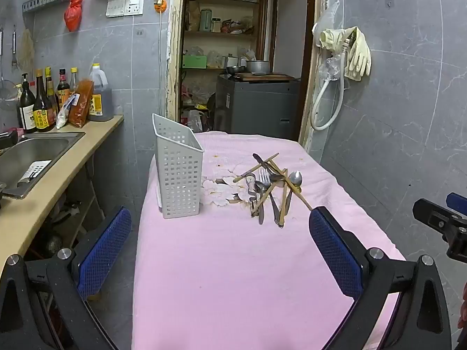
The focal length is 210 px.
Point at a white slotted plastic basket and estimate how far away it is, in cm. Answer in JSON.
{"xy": [180, 151], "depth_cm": 32.4}
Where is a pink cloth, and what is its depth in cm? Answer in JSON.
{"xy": [222, 284], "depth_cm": 25.9}
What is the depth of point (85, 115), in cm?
76.5
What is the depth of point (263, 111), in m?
1.40
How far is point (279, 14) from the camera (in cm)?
166.7
